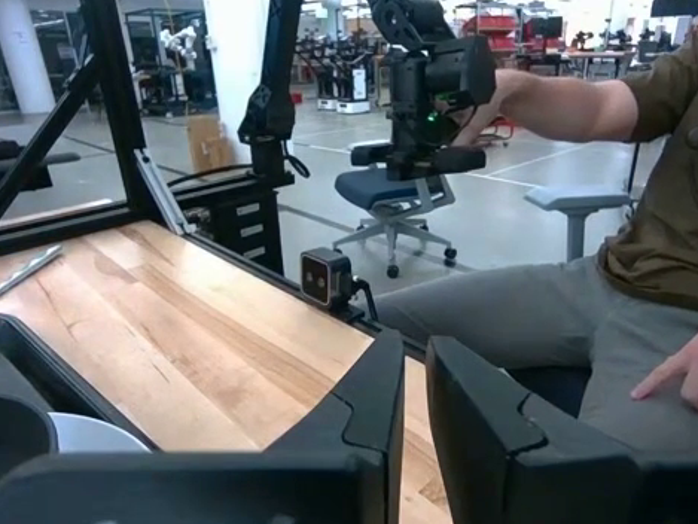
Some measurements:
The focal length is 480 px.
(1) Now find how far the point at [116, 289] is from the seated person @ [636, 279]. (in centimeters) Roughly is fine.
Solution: 61 centimeters
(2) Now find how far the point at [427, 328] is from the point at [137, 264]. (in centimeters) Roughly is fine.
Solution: 38 centimeters
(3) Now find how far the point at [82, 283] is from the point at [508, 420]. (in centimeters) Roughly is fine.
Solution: 60 centimeters
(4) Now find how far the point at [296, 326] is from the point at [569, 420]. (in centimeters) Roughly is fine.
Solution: 41 centimeters
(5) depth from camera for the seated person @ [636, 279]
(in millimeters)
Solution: 568 millimeters
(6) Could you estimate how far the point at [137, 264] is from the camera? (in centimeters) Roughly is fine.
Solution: 61 centimeters
